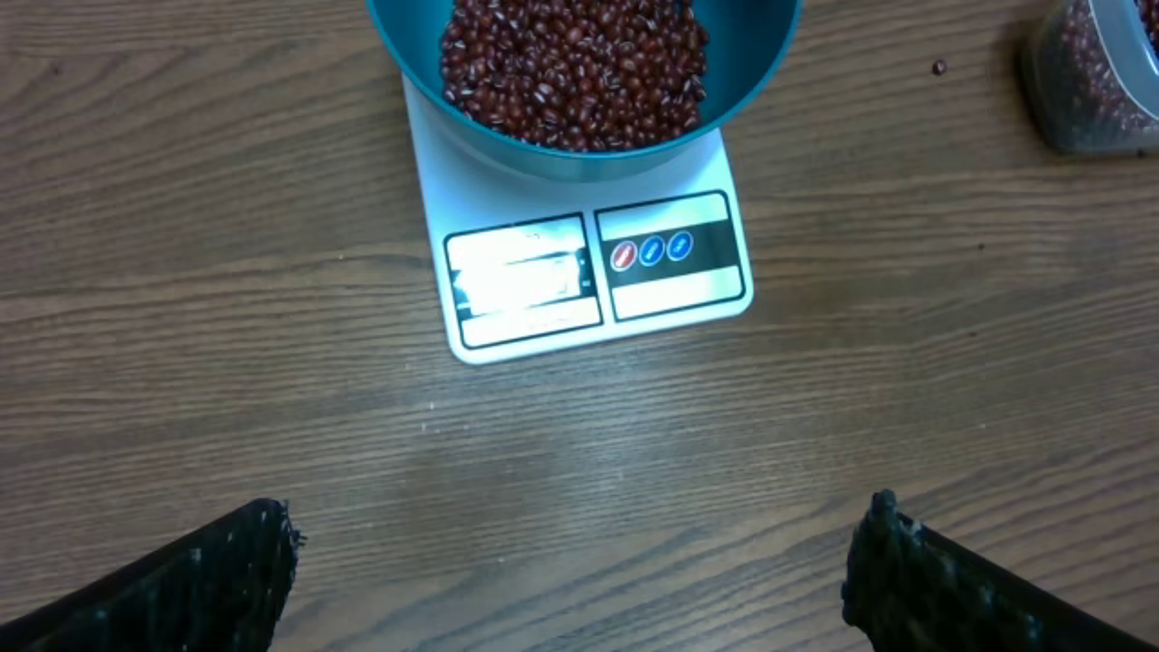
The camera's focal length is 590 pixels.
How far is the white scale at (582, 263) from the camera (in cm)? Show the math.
True size ≈ 15.3 cm
Edges: (427, 225), (730, 173)
Size in pixels = √((730 − 427)² + (225 − 173)²) = 307 px
Depth = focal length × true size / size in pixels = 590 × 15.3 / 307 = 29.4 cm
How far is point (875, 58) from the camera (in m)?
0.342
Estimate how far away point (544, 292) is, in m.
0.284
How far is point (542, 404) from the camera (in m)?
0.292
